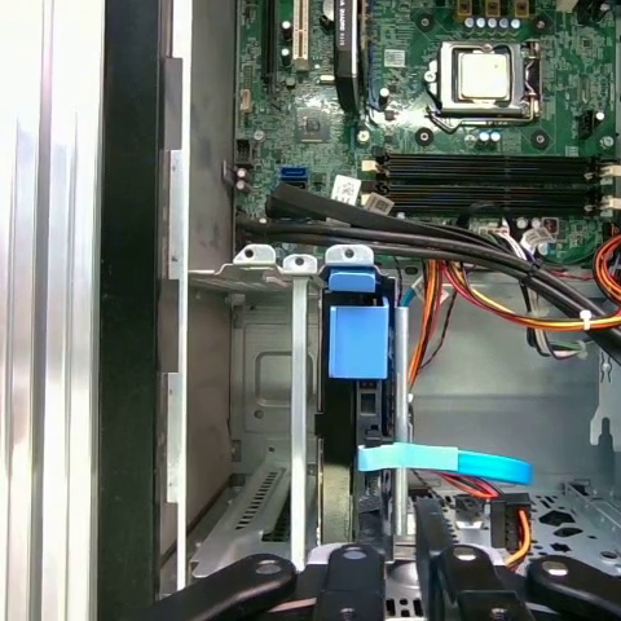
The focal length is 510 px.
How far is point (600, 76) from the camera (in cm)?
33.2
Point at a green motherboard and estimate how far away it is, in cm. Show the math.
Location: (294, 123)
Edge pixels: (239, 108), (615, 108)
Apparent size = 615 − 239 = 376 px
True size ≈ 24.4 cm
Depth = focal length × true size ÷ apparent size = 510 × 24.4 ÷ 376 = 33.1 cm
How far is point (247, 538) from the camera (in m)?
0.219
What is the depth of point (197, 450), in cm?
25.2
